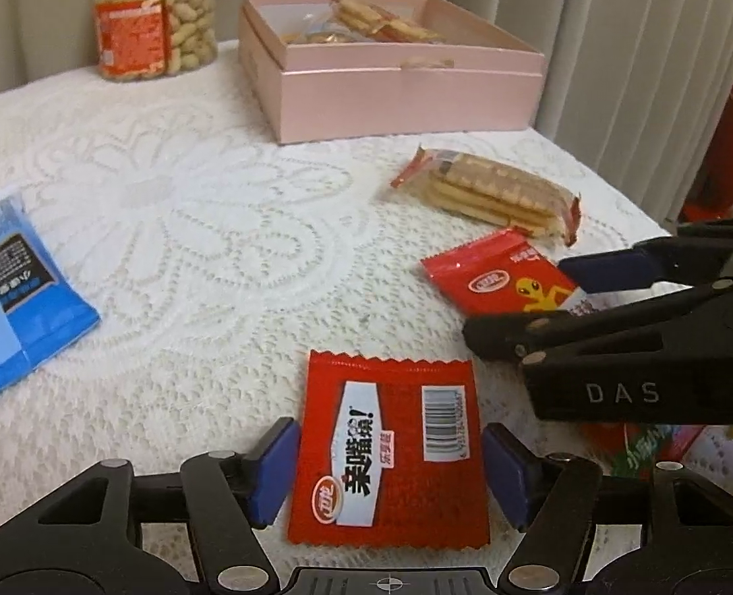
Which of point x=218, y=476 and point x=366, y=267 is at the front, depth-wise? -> point x=218, y=476
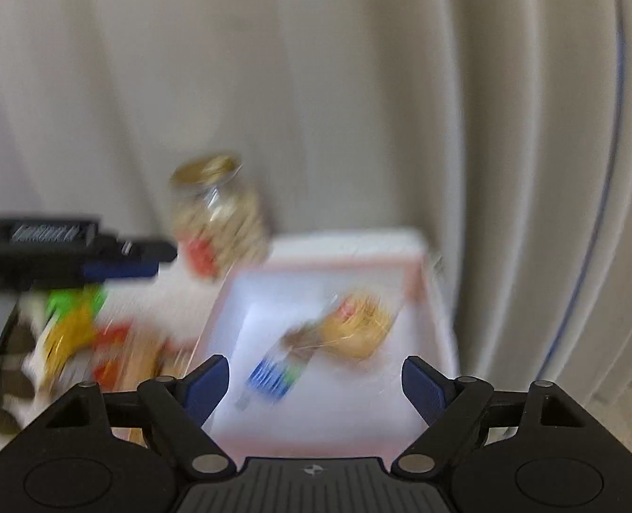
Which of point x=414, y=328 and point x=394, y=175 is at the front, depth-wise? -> point x=414, y=328
